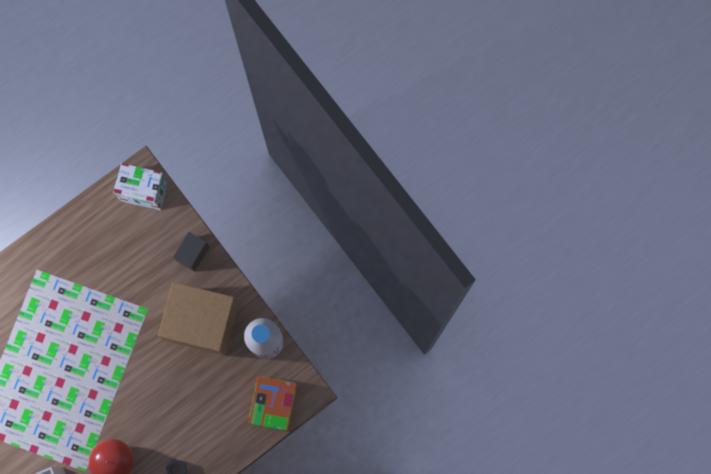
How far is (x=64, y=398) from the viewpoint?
220.3cm

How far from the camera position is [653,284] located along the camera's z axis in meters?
2.900

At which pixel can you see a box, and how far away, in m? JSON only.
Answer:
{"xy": [272, 403], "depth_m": 2.172}

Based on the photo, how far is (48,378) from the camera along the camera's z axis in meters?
2.209

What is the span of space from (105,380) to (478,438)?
0.970 m

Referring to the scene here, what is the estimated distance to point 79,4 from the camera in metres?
3.020

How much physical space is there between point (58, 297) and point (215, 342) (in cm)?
31.5

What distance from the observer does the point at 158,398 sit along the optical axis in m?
2.203

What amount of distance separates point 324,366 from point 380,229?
31.26 inches

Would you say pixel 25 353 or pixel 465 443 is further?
pixel 465 443

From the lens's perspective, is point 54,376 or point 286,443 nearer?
point 54,376

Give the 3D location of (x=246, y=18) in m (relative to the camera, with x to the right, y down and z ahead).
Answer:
(-0.162, -0.326, 1.899)

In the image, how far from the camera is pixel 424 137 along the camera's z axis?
2.962 m

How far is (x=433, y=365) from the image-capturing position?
2868 mm

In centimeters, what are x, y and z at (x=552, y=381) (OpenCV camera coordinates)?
(44.3, 32.5, 286.2)

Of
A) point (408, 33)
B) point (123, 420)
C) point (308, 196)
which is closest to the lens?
point (123, 420)

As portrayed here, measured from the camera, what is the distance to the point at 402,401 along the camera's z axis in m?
2.854

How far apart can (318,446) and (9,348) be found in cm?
85.3
